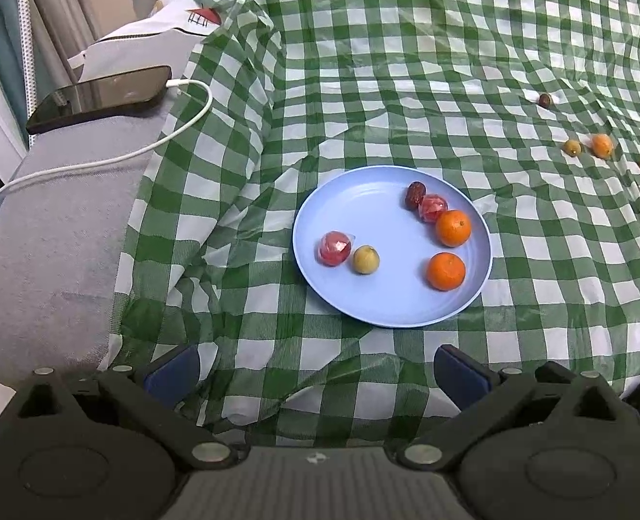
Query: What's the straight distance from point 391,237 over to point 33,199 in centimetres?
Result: 33.8
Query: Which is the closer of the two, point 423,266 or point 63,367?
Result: point 63,367
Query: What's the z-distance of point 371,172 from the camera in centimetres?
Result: 40.1
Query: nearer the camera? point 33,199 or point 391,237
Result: point 33,199
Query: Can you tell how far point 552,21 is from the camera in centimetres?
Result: 49.8
